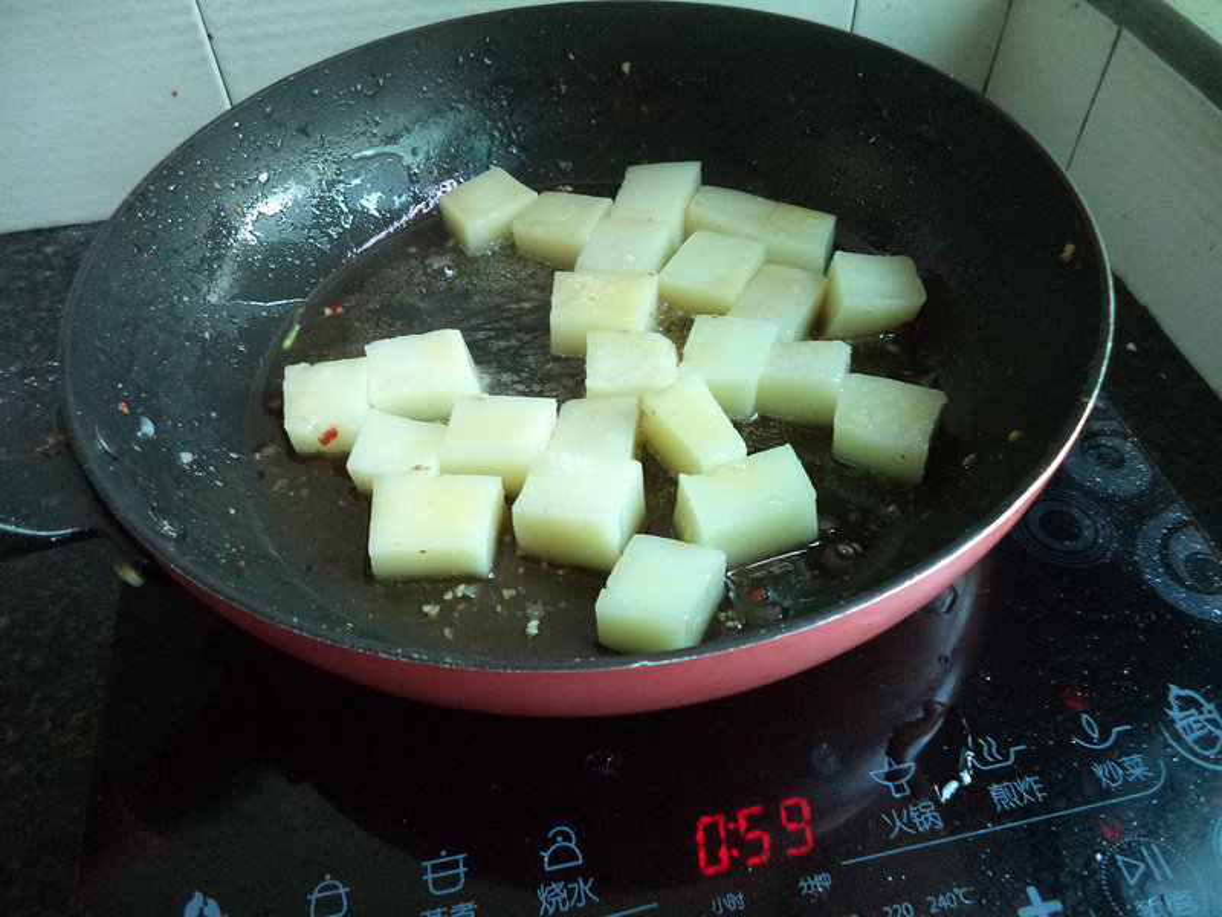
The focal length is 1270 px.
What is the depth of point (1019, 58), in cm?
45.1
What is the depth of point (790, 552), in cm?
34.4
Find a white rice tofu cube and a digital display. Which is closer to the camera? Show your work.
White rice tofu cube: pixel (749, 506), depth ≈ 33.4 cm
Digital display: pixel (753, 835), depth ≈ 29.2 cm
Comparison: 29.2 < 33.4
Closer to the camera: digital display
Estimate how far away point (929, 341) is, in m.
0.394
